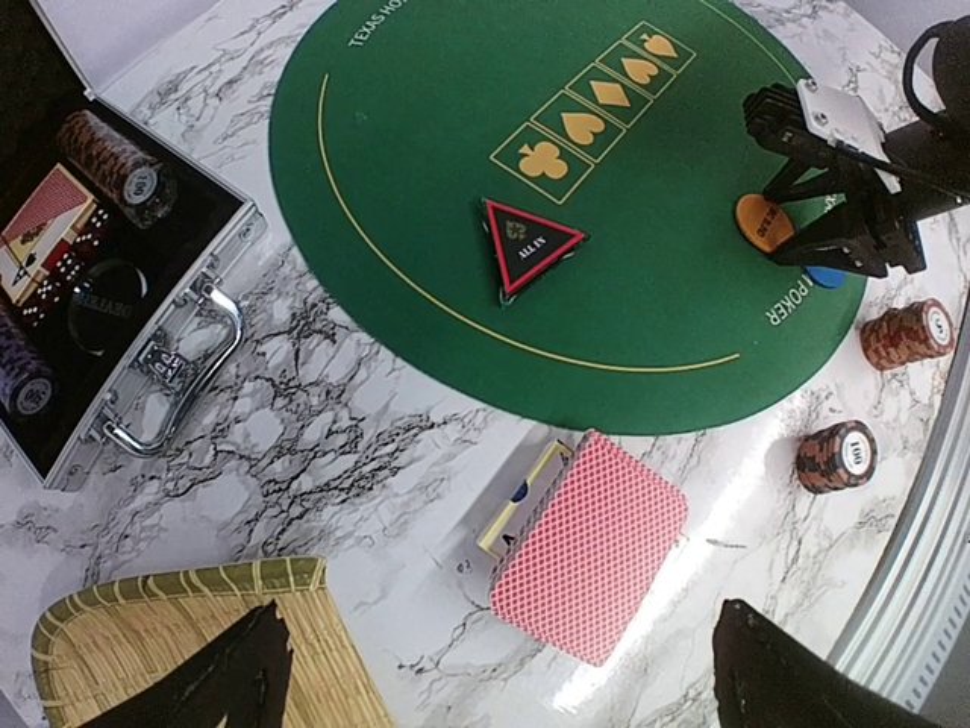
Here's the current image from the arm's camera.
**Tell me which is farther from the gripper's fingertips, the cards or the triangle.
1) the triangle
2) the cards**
1)

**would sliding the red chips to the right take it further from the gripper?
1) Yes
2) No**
1)

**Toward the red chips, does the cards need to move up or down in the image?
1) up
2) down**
1)

